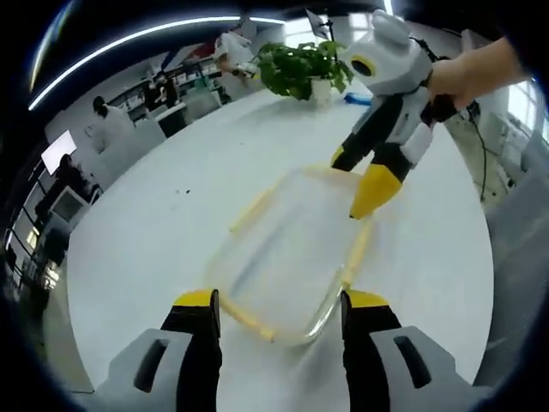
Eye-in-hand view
Behind the spot at pixel x=214, y=266, at a greater camera distance, sits the spot at pixel x=309, y=56, by 24.9 cm.
The 3D distance between the spot at pixel x=288, y=101 and the spot at pixel x=309, y=56 comes to 30.3 cm.
distance from the spot at pixel x=173, y=265 to the spot at pixel x=214, y=266 is roughly 7.7 cm
